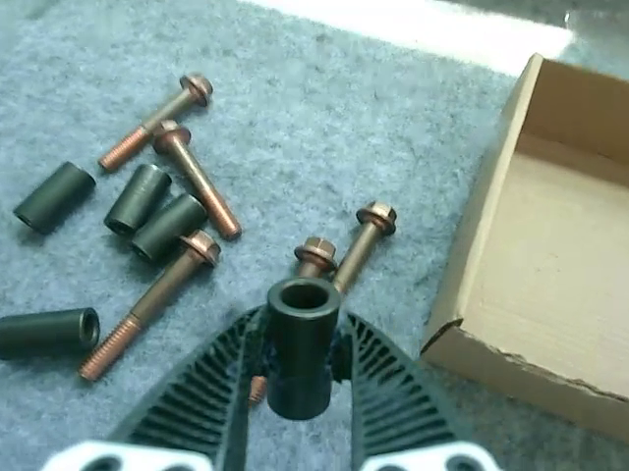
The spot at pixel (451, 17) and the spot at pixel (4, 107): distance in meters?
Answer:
approximately 0.291m
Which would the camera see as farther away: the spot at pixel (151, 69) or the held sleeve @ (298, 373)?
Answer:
the spot at pixel (151, 69)
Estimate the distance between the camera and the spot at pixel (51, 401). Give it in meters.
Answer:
approximately 0.175m
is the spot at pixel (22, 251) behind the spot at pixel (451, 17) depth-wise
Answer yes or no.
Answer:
no
